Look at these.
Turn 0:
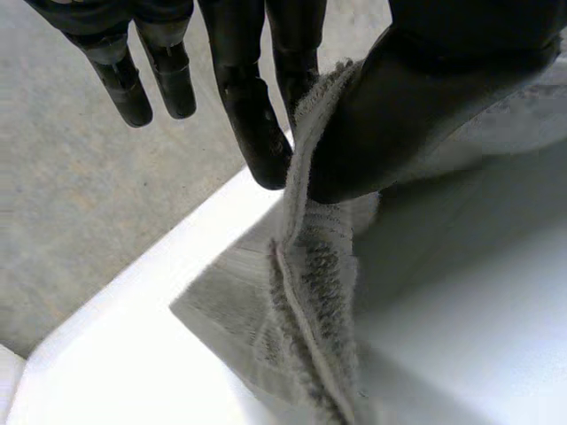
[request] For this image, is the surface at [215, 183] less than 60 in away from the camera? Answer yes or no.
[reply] Yes
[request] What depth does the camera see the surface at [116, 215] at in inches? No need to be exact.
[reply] 26 in
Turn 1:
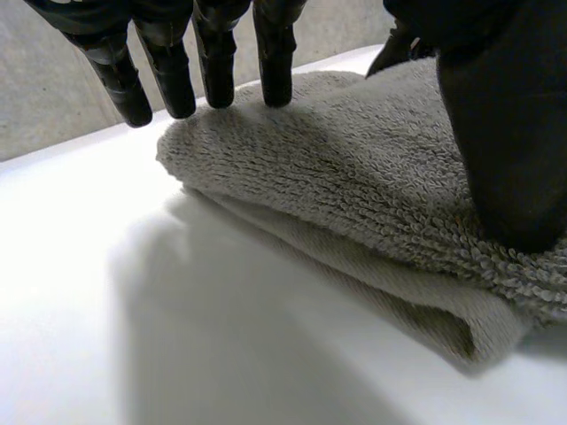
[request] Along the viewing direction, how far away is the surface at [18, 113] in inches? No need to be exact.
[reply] 20 in
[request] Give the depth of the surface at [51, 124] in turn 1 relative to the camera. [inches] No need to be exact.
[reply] 21 in
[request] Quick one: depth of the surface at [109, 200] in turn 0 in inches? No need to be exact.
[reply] 25 in
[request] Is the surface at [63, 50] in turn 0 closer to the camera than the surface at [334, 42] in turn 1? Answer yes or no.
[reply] Yes
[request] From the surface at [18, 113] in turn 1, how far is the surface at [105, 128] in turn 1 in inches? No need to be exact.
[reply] 5 in
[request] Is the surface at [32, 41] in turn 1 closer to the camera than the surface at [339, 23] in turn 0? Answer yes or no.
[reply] Yes
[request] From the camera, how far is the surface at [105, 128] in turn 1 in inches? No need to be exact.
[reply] 23 in
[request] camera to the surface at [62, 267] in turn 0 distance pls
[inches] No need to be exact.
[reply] 25 in
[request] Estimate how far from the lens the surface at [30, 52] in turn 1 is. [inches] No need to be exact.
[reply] 20 in
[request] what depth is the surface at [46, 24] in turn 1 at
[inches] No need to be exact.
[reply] 20 in
